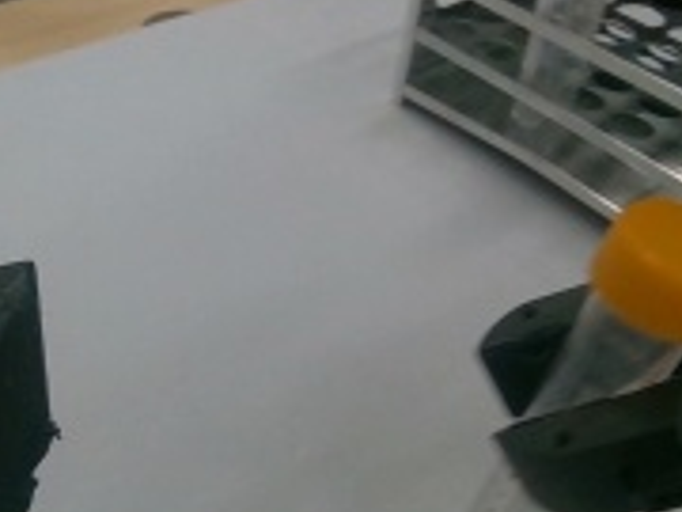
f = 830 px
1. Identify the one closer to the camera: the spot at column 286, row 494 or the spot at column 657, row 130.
the spot at column 286, row 494
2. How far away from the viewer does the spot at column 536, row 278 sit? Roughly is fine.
33 centimeters
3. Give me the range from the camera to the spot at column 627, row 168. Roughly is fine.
35 centimeters
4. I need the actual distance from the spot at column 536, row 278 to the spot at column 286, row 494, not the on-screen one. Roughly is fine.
14 centimeters
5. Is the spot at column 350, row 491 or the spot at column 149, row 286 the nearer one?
the spot at column 350, row 491
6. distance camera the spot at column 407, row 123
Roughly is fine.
40 centimeters
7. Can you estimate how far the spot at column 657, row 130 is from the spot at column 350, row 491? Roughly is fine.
19 centimeters
